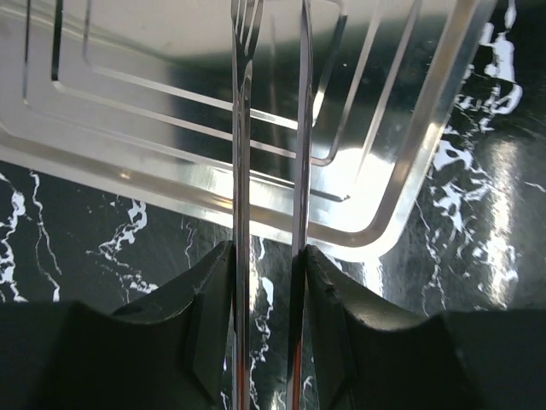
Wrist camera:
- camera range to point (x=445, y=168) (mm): 243
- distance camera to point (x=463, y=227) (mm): 254
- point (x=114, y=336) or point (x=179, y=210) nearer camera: point (x=114, y=336)
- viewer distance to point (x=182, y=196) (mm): 258
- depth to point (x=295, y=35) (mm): 226
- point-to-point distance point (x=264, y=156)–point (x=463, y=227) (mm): 162
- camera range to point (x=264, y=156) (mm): 251
